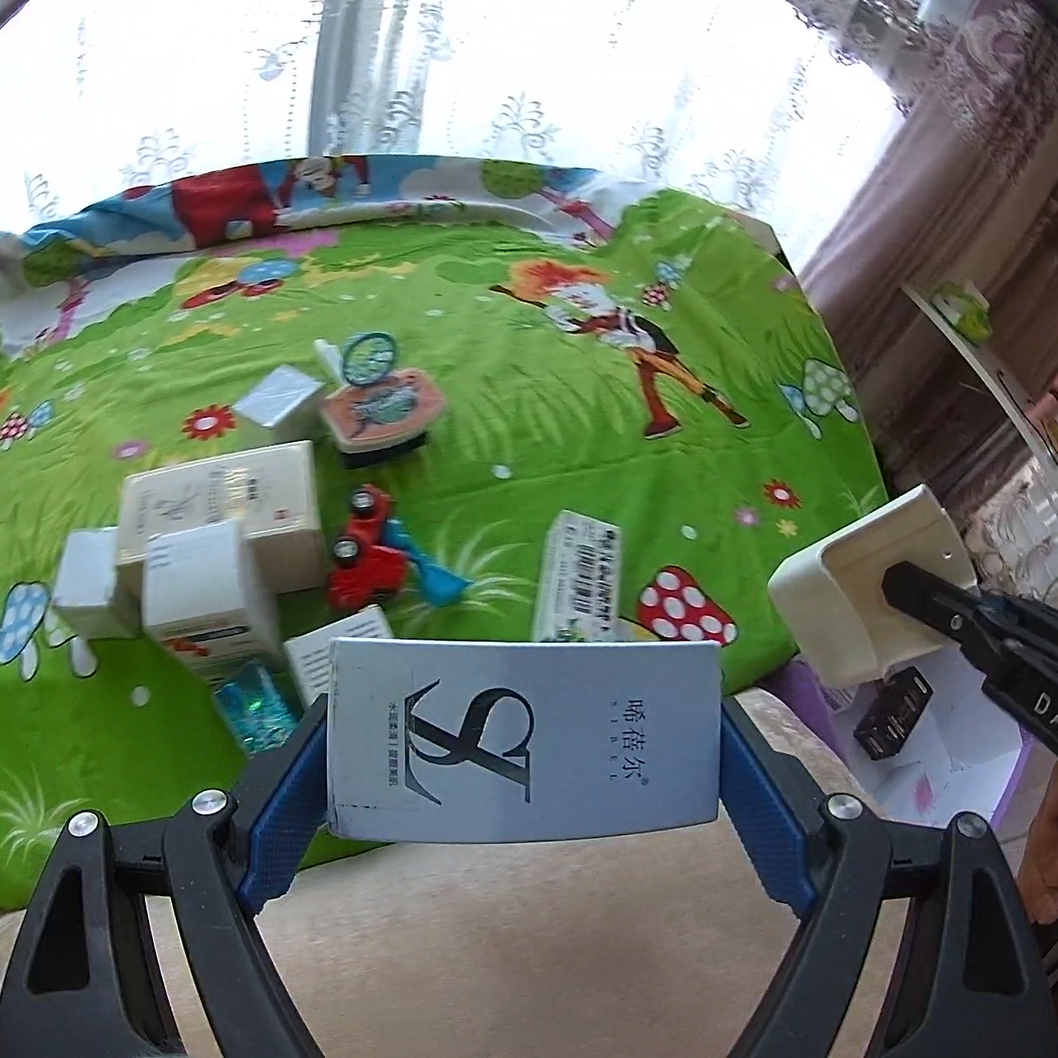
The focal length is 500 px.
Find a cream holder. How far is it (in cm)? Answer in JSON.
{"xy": [868, 595], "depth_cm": 16.6}
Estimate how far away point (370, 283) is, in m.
0.372
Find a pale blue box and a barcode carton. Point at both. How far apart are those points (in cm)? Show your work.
Pale blue box: pixel (526, 737), depth: about 9.4 cm
Barcode carton: pixel (579, 570), depth: about 24.1 cm
Difference in the image plane: about 4.0 cm
Depth difference = 24.1 - 9.4 = 14.7 cm
Total distance = sqrt(difference in the image plane^2 + depth difference^2) = sqrt(4.0^2 + 14.7^2) = 15.2 cm
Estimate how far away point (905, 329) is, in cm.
87.9
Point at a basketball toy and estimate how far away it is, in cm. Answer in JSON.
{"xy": [380, 408], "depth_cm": 25.9}
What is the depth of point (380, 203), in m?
0.433
